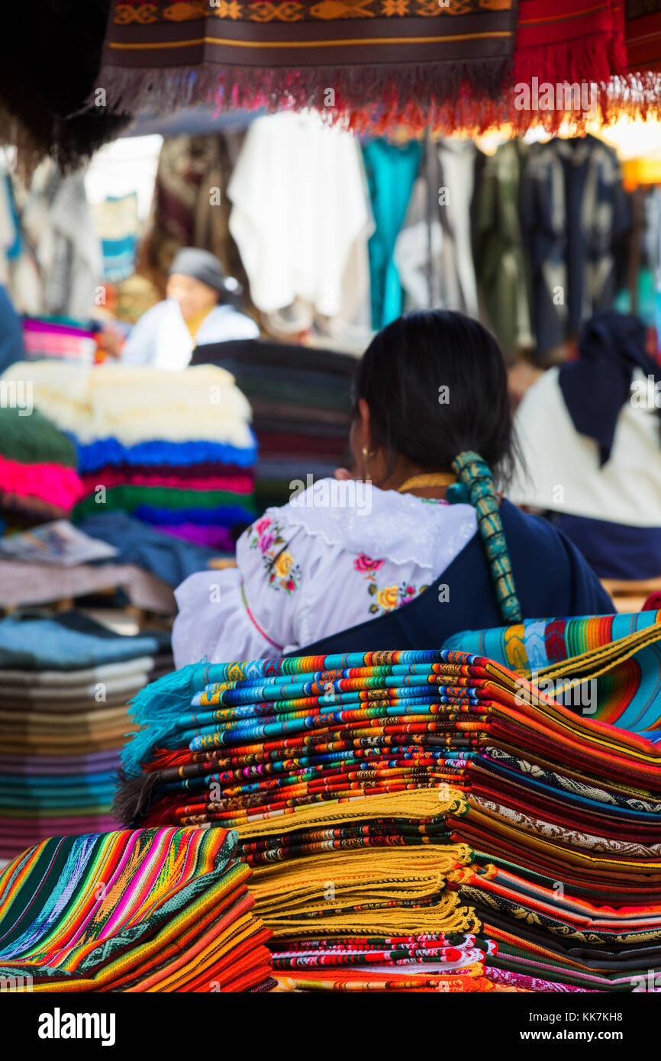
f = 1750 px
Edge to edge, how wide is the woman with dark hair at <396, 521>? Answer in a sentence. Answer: Side to side, the width of the woman with dark hair at <396, 521> is about 1.3 feet.
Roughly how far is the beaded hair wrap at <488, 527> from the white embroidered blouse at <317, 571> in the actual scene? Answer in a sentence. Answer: The straight-line distance between the beaded hair wrap at <488, 527> and the white embroidered blouse at <317, 571> is 0.8 feet.
